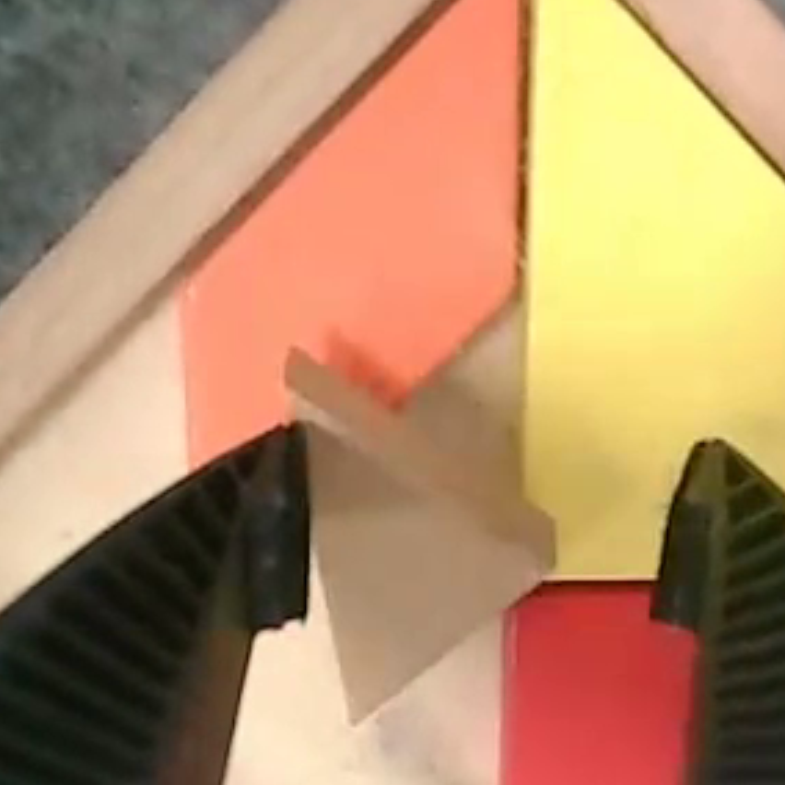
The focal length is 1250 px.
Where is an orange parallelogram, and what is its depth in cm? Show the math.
Position in the image: (357, 236)
Endpoints: (189, 440), (521, 108)
Size in the image = √((521 − 189)² + (440 − 108)²) = 470 px
Physical size ≈ 5.2 cm
Depth = focal length × physical size / size in the image = 1250 × 5.2 / 470 = 13.8 cm
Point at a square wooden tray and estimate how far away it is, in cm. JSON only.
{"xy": [26, 374], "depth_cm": 13.6}
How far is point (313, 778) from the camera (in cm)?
15.1
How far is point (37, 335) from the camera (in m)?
0.134
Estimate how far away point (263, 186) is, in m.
0.132
